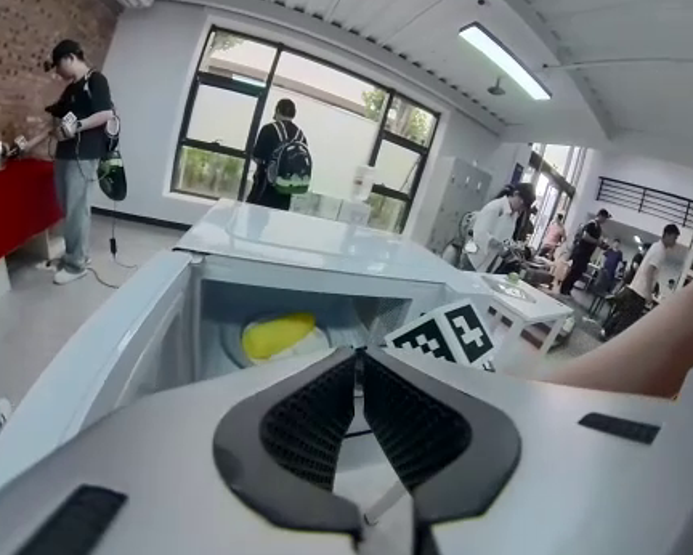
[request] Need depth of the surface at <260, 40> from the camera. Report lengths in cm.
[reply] 207.1
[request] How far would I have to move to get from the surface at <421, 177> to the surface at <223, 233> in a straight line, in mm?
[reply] 3960
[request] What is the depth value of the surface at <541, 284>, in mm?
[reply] 3822
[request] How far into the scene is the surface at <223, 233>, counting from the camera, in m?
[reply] 0.293
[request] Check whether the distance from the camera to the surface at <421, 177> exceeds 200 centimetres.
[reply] Yes.
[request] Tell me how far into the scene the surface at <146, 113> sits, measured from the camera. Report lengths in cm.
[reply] 193.1
